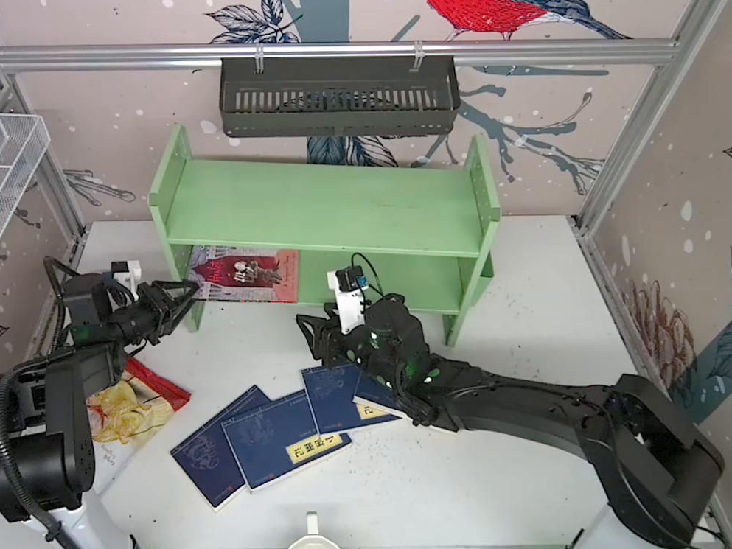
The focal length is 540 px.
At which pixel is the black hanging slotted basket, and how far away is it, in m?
(260, 95), 0.953 m
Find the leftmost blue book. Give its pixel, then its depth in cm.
(206, 457), 87.6 cm
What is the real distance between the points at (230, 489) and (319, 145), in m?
0.684
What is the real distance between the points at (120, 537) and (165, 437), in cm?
26.3
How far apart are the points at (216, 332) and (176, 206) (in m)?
0.281
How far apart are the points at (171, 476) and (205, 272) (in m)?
0.346
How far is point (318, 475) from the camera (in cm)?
86.7
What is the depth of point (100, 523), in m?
0.590
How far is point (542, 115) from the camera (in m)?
1.067
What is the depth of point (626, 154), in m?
1.105
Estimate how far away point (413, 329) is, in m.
0.647
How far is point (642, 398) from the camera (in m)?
0.487
